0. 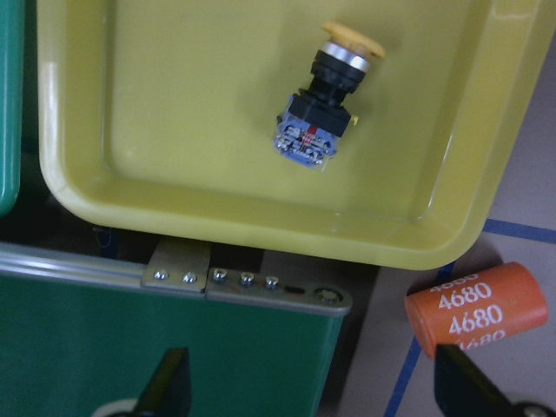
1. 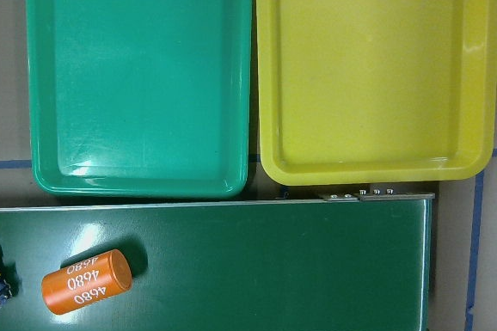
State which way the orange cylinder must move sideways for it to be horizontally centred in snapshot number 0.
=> left
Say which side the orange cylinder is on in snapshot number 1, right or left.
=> left
